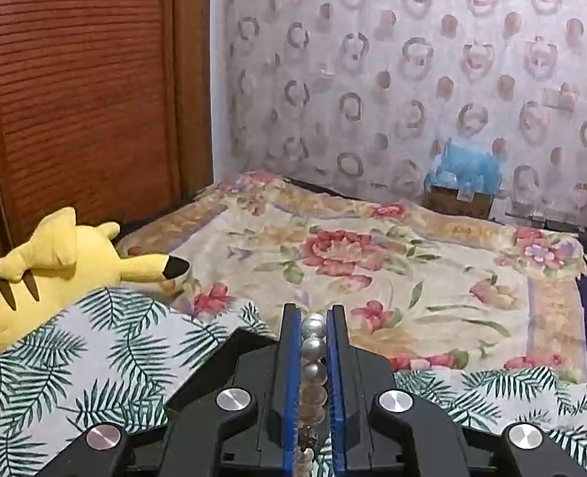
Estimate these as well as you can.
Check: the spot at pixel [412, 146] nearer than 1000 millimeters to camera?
No
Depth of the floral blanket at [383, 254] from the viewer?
1242 millimeters
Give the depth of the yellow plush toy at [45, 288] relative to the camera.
747 millimeters
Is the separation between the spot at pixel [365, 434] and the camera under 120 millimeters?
Yes
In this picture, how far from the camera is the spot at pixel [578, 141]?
1629 millimeters
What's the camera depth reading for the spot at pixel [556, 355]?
797 millimeters
